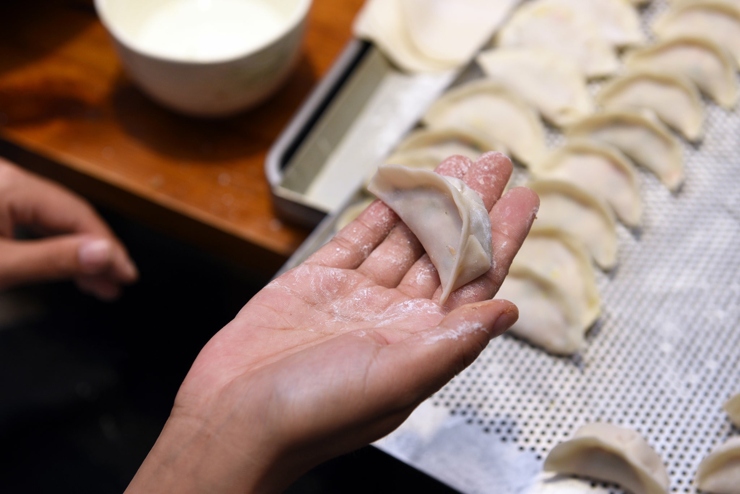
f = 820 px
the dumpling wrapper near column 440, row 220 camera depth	0.411 metres.
